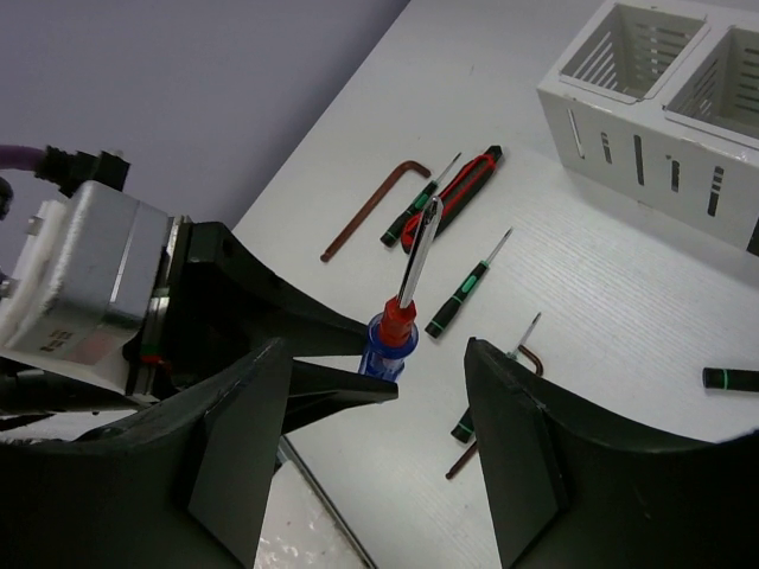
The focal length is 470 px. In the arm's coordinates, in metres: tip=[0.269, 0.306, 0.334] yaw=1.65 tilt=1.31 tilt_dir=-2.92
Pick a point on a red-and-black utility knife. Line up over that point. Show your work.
Red-and-black utility knife: at (470, 180)
Spot straight below the gripper: (558, 439)
Offset right in the image: about -0.051 m
Offset up in the image: about 0.284 m
Image right, in the arm's axes = (cos(yaw), sin(yaw)) = (cos(1.65), sin(1.65)) = (-0.079, 0.997)
Image up, in the arm's axes = (-sin(yaw), cos(yaw)) = (-0.997, -0.079)
Move = offset right * image right + offset up * image up = -0.051 * (-0.079, 0.997) + 0.284 * (-0.997, -0.079) = (-0.279, -0.073) m
New position = tip + move = (0.269, 0.306) + (-0.279, -0.073) = (-0.010, 0.233) m
Length of the move = sqrt((-0.279)^2 + (-0.073)^2) = 0.288 m
Lined up to begin with (within 0.02 m)? 0.288 >= 0.02, so no
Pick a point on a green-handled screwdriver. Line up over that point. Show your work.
Green-handled screwdriver: at (439, 323)
Spot straight below the gripper: (558, 439)
Offset right in the image: about -0.100 m
Offset up in the image: about 0.121 m
Image right, in the arm's axes = (cos(yaw), sin(yaw)) = (cos(1.65), sin(1.65)) = (-0.079, 0.997)
Image up, in the arm's axes = (-sin(yaw), cos(yaw)) = (-0.997, -0.079)
Move = offset right * image right + offset up * image up = -0.100 * (-0.079, 0.997) + 0.121 * (-0.997, -0.079) = (-0.113, -0.109) m
New position = tip + move = (0.269, 0.306) + (-0.113, -0.109) = (0.156, 0.197) m
Length of the move = sqrt((-0.113)^2 + (-0.109)^2) = 0.157 m
Lined up to begin with (within 0.02 m)? 0.157 >= 0.02, so no
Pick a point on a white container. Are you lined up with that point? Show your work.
White container: at (649, 100)
Spot straight below the gripper: (558, 439)
Offset right in the image: about 0.122 m
Offset up in the image: about 0.224 m
Image right, in the arm's axes = (cos(yaw), sin(yaw)) = (cos(1.65), sin(1.65)) = (-0.079, 0.997)
Image up, in the arm's axes = (-sin(yaw), cos(yaw)) = (-0.997, -0.079)
Move = offset right * image right + offset up * image up = 0.122 * (-0.079, 0.997) + 0.224 * (-0.997, -0.079) = (-0.233, 0.104) m
New position = tip + move = (0.269, 0.306) + (-0.233, 0.104) = (0.036, 0.410) m
Length of the move = sqrt((-0.233)^2 + 0.104^2) = 0.255 m
Lined up (within 0.02 m)? 0.255 >= 0.02, so no
